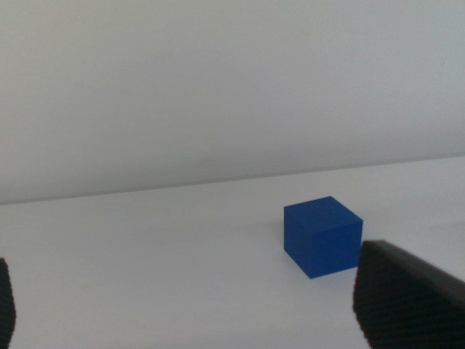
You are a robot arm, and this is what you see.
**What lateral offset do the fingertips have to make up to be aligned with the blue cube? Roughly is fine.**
14 cm right

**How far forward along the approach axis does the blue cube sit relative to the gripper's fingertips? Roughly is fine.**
24 cm

